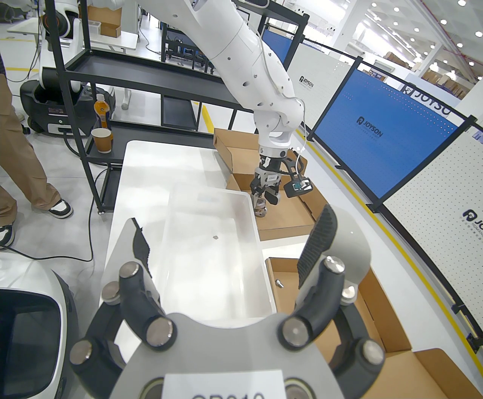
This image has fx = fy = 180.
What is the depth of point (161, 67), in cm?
82.7
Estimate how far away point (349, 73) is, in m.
2.082
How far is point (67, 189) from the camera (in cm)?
100.3
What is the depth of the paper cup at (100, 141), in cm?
77.8
